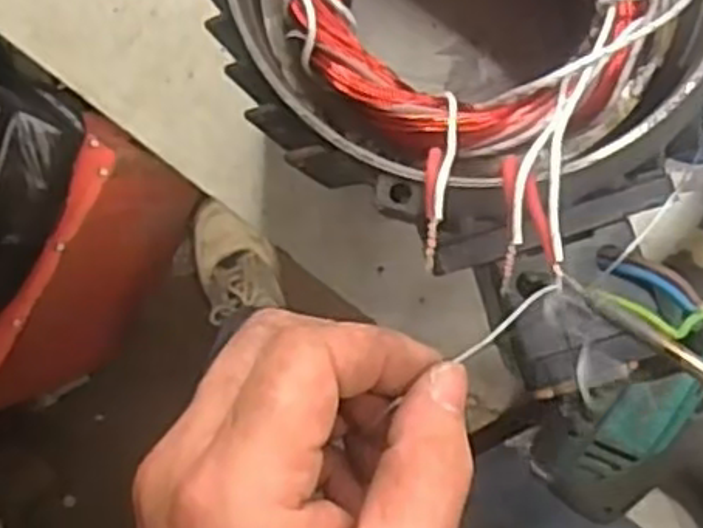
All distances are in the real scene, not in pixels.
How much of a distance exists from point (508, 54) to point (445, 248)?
0.600 ft

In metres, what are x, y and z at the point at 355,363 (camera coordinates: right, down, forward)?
(0.001, 0.025, 0.248)

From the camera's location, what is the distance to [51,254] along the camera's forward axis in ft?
2.841

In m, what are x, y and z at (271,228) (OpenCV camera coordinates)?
(-0.042, -0.020, 0.501)

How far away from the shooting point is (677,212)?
19.30 inches

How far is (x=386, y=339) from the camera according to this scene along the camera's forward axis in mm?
256

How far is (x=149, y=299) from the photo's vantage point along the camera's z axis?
4.164 ft

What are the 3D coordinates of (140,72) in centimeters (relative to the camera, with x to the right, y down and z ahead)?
(-11.3, -10.3, 50.0)

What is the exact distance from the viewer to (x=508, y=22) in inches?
18.97

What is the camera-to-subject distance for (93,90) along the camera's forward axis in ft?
1.637

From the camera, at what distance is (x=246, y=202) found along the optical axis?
50.1cm

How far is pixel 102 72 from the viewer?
49.9 cm

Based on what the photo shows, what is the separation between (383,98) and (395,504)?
13.9 centimetres

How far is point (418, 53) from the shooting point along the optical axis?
492mm
